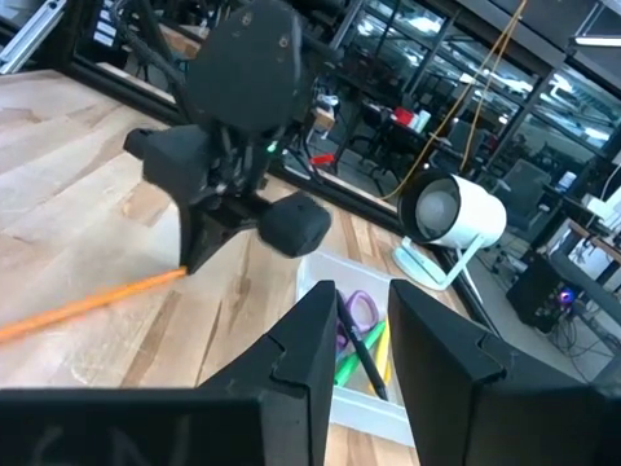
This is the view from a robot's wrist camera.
Please report the distance between the lens and point (x=599, y=219).
1. 131 inches
2. 75 inches
Answer: 1
Guess how far point (x=533, y=413) is from the lens. No need to be exact.
Answer: 2 inches
Please report the distance between the lens and point (x=507, y=25).
1. 579 inches
2. 160 inches
3. 1101 inches
4. 305 inches
Answer: 2
